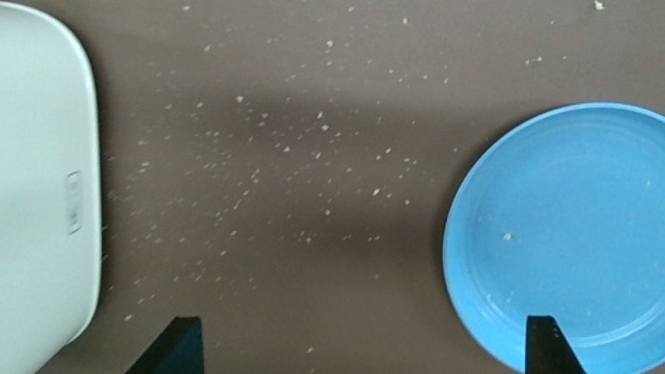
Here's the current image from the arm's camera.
**L/R offset to the blue plate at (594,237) from the tips in millimeters? Spell it out.**
right by one hundred forty-five millimetres

**where's the white toaster from the tool tip, lateral vertical and depth
Give it in millimeters. Spell it out.**
left by one hundred eighty-five millimetres; up by thirteen millimetres; forward by one hundred six millimetres

**Teleop check — nudging the hand 140 millimetres forward, would it still be short of the blue plate?**
yes

